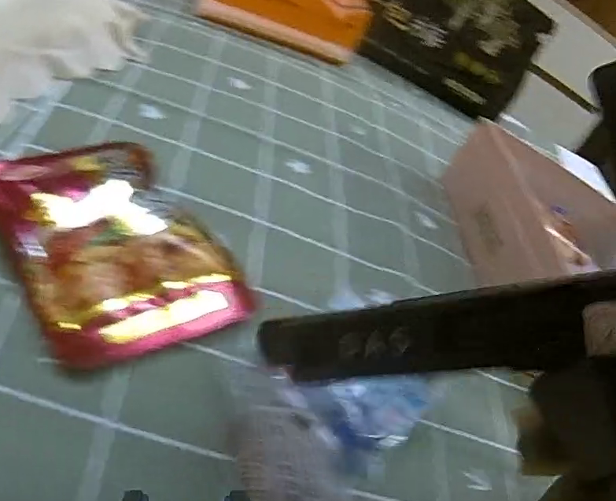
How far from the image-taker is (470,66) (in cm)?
64.5

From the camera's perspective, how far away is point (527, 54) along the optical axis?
636mm

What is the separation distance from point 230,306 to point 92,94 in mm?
184

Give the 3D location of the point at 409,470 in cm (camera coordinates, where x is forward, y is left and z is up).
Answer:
(24.8, -4.8, -9.5)

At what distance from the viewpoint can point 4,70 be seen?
0.30 meters

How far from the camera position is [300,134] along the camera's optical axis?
1.392 ft

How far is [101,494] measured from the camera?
0.17 m

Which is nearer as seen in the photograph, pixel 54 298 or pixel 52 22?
pixel 54 298

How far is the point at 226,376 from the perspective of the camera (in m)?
0.24

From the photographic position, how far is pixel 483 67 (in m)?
0.65

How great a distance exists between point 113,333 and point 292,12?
41.4 centimetres

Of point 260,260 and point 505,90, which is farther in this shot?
point 505,90

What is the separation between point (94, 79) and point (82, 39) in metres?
0.03

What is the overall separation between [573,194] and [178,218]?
0.37 metres

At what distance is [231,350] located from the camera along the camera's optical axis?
0.25m

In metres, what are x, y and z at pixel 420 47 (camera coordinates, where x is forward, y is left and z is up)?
(0.640, -0.135, 0.233)

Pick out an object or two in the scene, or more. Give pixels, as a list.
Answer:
- small whitish packet [281, 465]

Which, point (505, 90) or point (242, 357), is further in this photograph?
point (505, 90)
